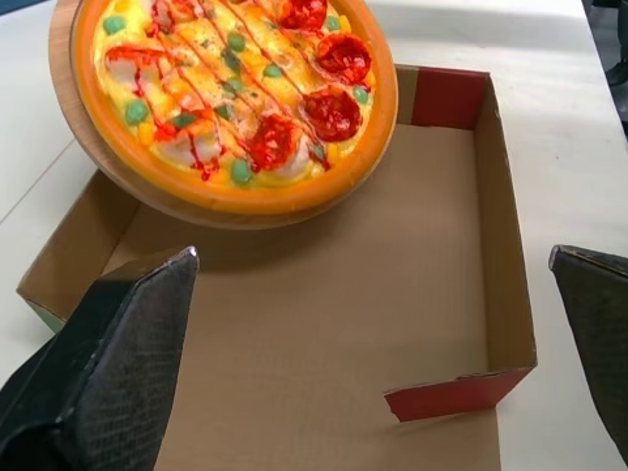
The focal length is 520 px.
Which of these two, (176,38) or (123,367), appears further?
(176,38)

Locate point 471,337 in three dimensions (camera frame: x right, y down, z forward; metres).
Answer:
(0.081, 0.052, 0.264)

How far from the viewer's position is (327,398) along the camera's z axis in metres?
0.24

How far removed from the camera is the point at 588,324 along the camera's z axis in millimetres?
88

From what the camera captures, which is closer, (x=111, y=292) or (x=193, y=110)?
(x=111, y=292)

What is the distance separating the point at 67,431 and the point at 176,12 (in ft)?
0.83

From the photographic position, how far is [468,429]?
234 millimetres

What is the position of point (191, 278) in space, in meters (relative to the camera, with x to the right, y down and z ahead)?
(-0.023, 0.008, 0.097)

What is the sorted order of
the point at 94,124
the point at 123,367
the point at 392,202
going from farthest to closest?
1. the point at 392,202
2. the point at 94,124
3. the point at 123,367

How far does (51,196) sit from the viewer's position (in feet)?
1.13

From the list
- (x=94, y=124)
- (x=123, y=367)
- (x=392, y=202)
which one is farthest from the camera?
(x=392, y=202)

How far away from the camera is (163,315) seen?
8.2 cm

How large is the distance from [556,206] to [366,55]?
6.16 inches

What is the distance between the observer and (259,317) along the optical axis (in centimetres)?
27.7

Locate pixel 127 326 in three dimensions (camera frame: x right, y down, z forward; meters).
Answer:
(-0.024, 0.012, 0.069)

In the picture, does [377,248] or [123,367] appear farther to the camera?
[377,248]

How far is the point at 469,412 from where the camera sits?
23.9 centimetres

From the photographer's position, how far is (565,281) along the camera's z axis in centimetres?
9.4

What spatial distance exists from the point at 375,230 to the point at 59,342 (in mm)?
260

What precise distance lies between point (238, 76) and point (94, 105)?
0.235 feet

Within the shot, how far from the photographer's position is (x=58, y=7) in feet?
0.82

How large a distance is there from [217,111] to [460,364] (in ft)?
0.57
